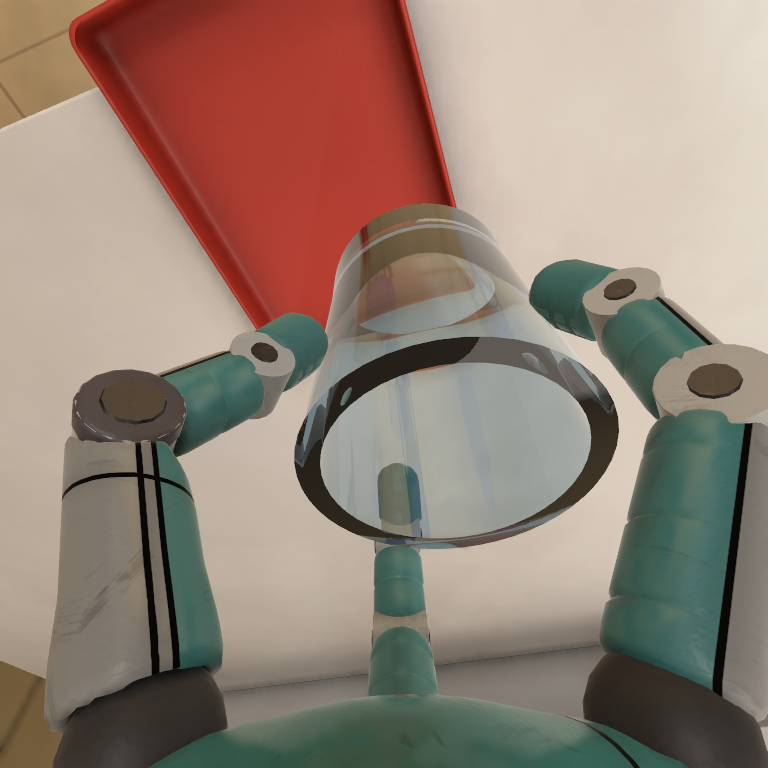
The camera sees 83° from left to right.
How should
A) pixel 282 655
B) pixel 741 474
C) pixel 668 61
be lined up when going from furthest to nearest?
pixel 282 655, pixel 668 61, pixel 741 474

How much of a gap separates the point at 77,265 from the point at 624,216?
0.385 meters

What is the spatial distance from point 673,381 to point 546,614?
2.505 feet

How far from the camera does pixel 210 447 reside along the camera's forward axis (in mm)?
432

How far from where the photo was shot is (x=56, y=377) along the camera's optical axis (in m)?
0.373

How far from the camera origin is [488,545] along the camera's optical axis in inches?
21.92

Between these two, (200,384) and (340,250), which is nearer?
(200,384)

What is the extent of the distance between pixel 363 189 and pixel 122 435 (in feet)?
0.832

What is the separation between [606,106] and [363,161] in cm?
14.6

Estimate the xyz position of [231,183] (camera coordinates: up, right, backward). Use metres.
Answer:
(0.127, -0.097, -0.272)

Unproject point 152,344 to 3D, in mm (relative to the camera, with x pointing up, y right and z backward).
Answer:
(32, -190, -352)

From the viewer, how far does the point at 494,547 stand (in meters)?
0.560

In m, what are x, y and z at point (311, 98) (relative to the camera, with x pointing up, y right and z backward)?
(0.162, -0.041, -0.244)

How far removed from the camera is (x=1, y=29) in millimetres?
944

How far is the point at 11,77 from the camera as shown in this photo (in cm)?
99.8

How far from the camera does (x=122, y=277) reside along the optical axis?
12.40 inches

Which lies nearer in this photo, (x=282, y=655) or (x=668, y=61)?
(x=668, y=61)

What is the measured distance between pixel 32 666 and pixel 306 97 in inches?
42.74

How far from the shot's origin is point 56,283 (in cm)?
31.7

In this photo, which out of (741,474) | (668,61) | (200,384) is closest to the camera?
(741,474)

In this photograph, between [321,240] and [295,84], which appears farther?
[321,240]

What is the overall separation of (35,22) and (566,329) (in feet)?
4.588

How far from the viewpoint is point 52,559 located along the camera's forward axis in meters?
0.564
